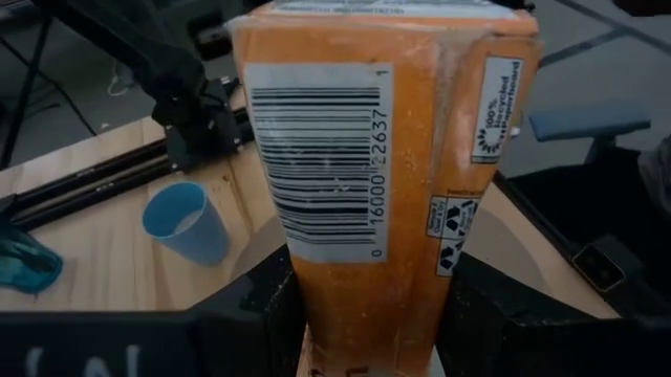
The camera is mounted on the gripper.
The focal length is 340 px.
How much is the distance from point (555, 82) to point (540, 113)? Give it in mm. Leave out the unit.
1304
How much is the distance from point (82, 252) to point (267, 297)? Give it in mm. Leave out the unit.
575
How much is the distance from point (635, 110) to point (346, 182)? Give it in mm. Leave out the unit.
1042
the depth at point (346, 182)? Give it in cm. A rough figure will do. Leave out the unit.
6
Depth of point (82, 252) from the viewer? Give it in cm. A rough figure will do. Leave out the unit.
50
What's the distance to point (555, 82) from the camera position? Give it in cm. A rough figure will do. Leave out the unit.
190
